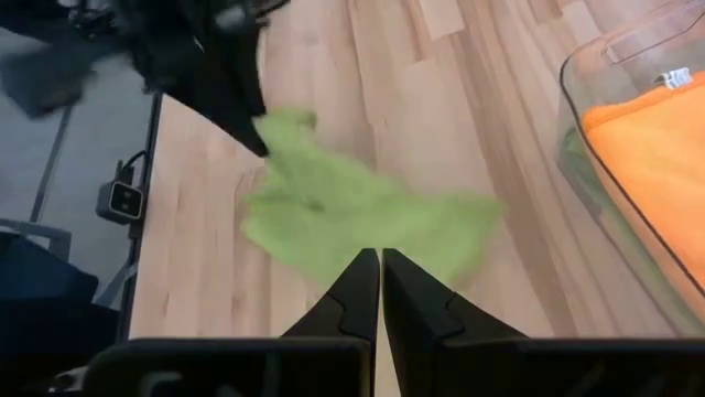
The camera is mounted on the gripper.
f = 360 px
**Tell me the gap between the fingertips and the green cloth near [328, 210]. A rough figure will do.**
About 0.29 m

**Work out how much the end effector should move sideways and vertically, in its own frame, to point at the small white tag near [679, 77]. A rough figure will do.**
Right: 0.25 m and up: 0.05 m

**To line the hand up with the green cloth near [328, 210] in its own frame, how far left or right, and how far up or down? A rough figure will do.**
Left: 0.03 m and down: 0.09 m

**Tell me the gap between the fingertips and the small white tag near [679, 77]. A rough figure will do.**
About 0.32 m

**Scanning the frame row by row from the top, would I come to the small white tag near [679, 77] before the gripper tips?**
Yes

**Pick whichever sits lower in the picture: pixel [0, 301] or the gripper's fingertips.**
Pixel [0, 301]

